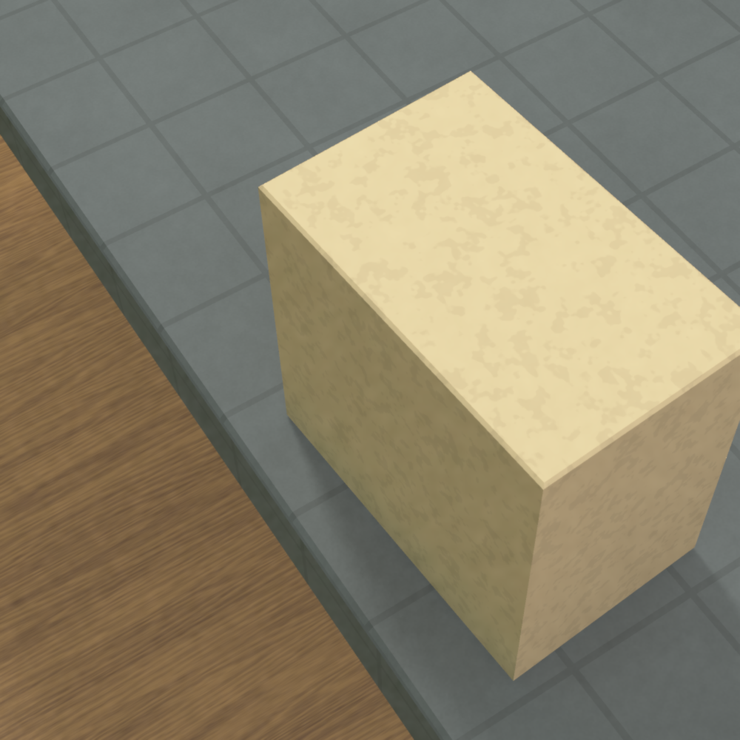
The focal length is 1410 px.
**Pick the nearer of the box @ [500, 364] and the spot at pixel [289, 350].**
The box @ [500, 364]

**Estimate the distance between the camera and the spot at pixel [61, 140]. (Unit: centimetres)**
46.3 centimetres

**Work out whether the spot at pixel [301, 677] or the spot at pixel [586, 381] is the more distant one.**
The spot at pixel [301, 677]

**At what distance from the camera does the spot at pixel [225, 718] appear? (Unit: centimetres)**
121.2 centimetres

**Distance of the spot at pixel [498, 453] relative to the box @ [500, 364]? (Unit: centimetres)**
1.9 centimetres

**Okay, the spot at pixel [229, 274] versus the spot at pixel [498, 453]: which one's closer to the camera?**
The spot at pixel [498, 453]

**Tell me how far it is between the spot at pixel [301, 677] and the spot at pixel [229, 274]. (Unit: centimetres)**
85.8 centimetres

